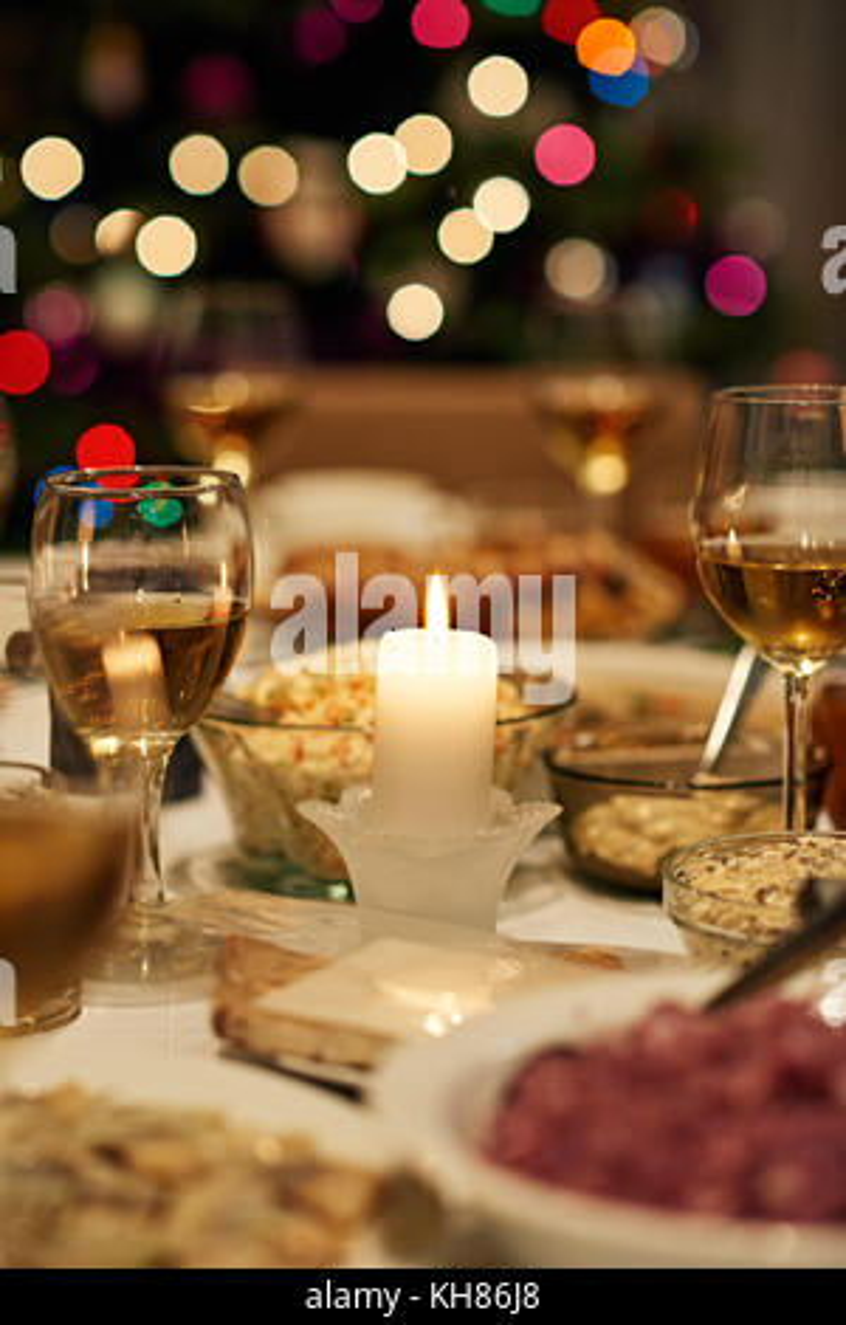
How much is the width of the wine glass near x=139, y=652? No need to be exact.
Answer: 8 centimeters
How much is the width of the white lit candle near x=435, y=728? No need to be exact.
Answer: 5 centimeters
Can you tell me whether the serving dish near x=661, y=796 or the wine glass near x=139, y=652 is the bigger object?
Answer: the wine glass
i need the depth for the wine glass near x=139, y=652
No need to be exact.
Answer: 110 centimeters
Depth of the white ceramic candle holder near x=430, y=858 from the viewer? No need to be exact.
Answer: 110 centimeters
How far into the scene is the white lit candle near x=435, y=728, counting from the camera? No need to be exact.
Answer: 111 centimeters
